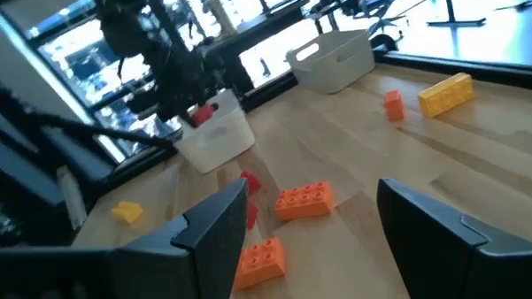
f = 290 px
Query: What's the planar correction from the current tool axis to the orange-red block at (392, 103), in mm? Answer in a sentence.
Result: The alignment correction needed for the orange-red block at (392, 103) in the gripper's frame is 136mm to the right and 36mm down.
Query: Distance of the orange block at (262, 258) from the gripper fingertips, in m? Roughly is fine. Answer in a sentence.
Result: From the fingertips, the distance to the orange block at (262, 258) comes to 0.20m.
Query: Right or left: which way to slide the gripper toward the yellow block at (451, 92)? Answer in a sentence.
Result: Relative to the end effector, the yellow block at (451, 92) falls on the right.
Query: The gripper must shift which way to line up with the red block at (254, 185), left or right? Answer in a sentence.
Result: The red block at (254, 185) lies to the gripper's left.
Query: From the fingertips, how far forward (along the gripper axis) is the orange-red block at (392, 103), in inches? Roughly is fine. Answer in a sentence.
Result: Depth-wise, along the approach, the orange-red block at (392, 103) lies in front of the fingers by 12in.
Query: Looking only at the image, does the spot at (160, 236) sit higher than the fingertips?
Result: No.
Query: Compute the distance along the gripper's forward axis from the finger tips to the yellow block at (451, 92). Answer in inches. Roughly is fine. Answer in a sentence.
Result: The approach-axis offset between the TCP and the yellow block at (451, 92) is 11in.
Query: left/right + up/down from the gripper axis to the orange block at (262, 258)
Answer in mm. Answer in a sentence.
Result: The in-plane displacement from the gripper axis to the orange block at (262, 258) amounts to 36mm to the left and 152mm down.
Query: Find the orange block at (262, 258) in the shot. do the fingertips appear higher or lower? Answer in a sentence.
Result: The fingertips are higher in the shot.
